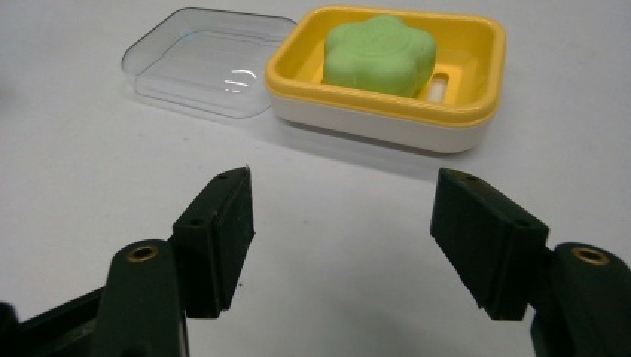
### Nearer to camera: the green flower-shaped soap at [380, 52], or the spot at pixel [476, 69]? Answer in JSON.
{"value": "green flower-shaped soap at [380, 52]"}

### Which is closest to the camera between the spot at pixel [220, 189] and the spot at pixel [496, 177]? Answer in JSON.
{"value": "spot at pixel [220, 189]"}

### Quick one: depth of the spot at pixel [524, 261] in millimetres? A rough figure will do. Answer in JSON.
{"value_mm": 70}

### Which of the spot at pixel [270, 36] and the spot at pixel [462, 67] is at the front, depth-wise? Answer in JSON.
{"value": "spot at pixel [462, 67]"}

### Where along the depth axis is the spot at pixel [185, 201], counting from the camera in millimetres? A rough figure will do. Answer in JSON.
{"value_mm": 187}

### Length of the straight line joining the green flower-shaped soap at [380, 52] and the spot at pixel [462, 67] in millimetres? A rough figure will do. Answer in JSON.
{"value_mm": 73}

